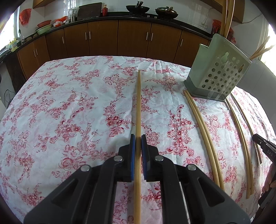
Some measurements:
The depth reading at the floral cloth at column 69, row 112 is 14.2cm.
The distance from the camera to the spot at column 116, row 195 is 8.5cm.
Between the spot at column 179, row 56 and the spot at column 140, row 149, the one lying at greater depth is the spot at column 179, row 56.
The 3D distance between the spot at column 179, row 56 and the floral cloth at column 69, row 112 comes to 145.0cm.
